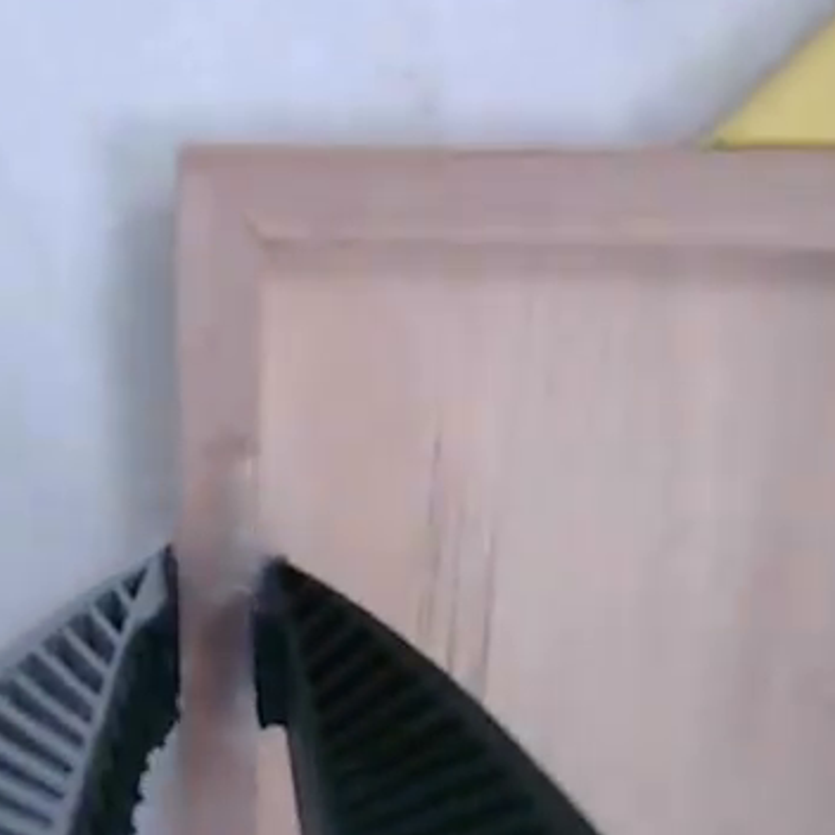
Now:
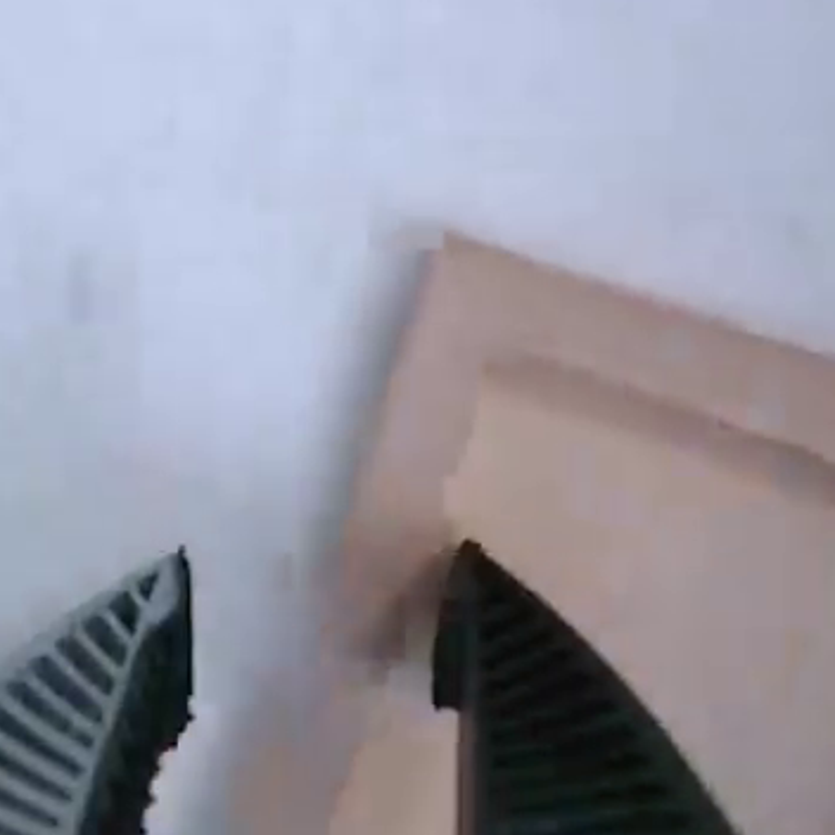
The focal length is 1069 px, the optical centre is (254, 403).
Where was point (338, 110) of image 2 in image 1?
out of view
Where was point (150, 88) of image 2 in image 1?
out of view
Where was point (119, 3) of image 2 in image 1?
out of view
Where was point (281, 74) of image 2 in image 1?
out of view
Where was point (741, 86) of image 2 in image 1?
out of view
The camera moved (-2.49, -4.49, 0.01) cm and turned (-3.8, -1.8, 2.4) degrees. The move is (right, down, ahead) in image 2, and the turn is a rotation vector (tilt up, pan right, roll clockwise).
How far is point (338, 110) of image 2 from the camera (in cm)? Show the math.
In image 1: out of view, so can't triangulate
Depth by eye ≈ 11.6 cm
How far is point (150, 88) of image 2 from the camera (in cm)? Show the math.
In image 1: out of view, so can't triangulate
Depth by eye ≈ 11.7 cm
